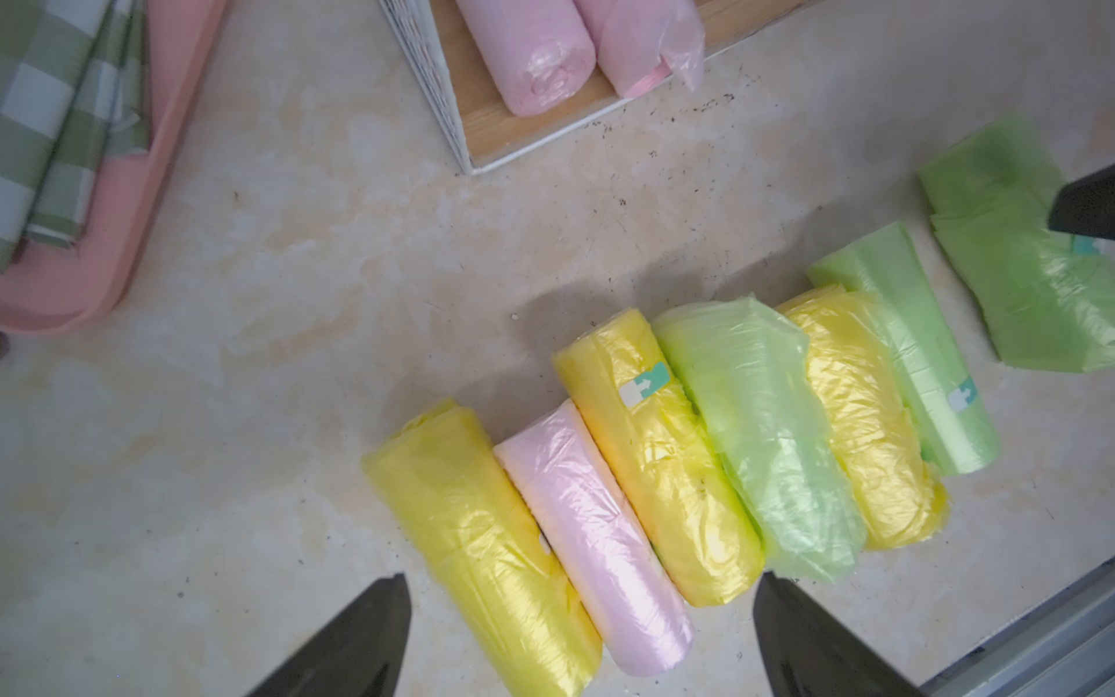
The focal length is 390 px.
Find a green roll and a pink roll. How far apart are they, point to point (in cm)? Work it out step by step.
Green roll: at (877, 265), depth ≈ 20.0 cm
Pink roll: at (555, 466), depth ≈ 17.9 cm
Difference in the image plane ≈ 18.8 cm
Depth difference = 20.0 − 17.9 = 2.1 cm
Distance = √(difference in the image plane² + depth difference²) = √(18.8² + 2.1²) = 18.9 cm
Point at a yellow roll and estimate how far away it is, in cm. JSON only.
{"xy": [435, 473], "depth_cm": 16.9}
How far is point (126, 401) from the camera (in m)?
0.198
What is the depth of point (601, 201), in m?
0.228
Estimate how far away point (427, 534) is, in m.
0.169
